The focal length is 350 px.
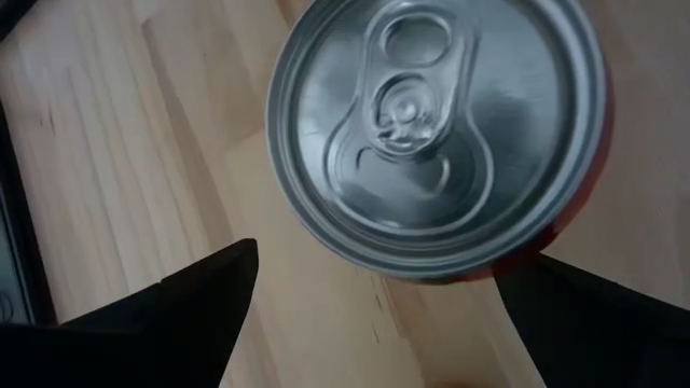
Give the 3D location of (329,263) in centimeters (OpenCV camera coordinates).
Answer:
(-1.3, 4.7, 25.0)

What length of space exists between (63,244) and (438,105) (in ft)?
1.513

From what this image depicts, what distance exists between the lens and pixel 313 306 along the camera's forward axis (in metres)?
0.257

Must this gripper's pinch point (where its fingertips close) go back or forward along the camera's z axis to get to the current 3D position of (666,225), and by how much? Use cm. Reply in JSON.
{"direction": "forward", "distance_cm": 2.9}

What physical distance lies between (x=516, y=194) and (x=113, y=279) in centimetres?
39.6

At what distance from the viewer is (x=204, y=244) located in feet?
0.977

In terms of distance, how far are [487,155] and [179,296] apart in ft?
0.230

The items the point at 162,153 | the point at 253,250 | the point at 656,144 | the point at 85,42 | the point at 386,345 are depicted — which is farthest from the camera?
the point at 85,42

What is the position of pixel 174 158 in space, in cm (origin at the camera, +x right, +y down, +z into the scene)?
(-15.4, -3.4, 30.9)

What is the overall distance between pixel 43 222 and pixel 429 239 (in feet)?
1.605

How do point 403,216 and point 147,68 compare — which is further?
point 147,68

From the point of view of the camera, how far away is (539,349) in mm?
87

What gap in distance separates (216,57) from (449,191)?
0.885 ft

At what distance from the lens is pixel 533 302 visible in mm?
88

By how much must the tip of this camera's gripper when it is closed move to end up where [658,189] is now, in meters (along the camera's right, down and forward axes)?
(0.115, -0.022, 0.030)

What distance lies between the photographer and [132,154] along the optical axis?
33.2 cm

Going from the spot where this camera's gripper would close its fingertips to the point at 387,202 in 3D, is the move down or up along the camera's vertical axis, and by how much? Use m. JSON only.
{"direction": "up", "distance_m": 0.018}

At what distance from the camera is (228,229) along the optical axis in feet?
0.940

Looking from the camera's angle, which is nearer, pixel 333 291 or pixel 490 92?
pixel 490 92

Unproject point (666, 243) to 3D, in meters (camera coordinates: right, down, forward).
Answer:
(0.128, 0.018, 0.138)

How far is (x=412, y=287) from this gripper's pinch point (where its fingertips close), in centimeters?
12.7

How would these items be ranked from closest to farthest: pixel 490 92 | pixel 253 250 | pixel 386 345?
pixel 490 92 → pixel 253 250 → pixel 386 345

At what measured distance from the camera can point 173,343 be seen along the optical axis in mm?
64

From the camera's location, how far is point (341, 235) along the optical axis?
8.4cm

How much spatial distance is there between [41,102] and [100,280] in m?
0.218

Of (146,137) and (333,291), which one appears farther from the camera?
(146,137)

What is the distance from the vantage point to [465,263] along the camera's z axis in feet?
0.253
